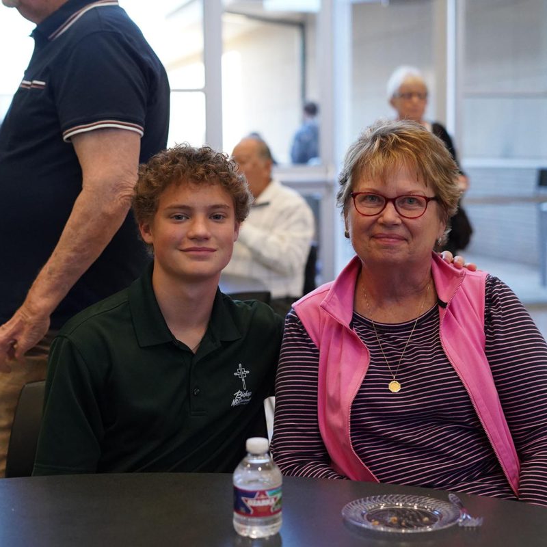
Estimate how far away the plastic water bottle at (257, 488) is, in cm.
104.7
